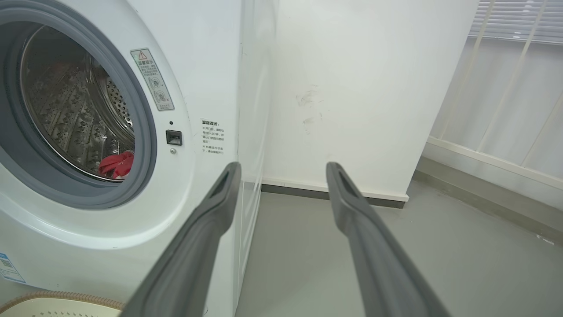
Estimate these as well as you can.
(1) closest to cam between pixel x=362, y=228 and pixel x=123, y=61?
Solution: pixel x=362, y=228
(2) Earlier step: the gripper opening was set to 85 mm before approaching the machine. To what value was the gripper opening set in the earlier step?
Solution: The gripper opening was set to 85 mm.
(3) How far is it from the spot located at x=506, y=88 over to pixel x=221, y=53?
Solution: 160.0 centimeters
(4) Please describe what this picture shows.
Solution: The picture shows a white front-loading washing machine with a red item inside its drum, beside a white wall and a grey floor, with two dark gripper fingers in the foreground.
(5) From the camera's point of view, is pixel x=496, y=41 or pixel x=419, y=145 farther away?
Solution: pixel x=496, y=41
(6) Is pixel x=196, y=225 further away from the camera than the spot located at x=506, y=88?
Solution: no
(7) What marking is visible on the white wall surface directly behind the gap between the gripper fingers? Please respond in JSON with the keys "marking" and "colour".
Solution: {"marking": "faint smudges", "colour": "grey"}
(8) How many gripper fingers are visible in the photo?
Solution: Two gripper fingers are visible.
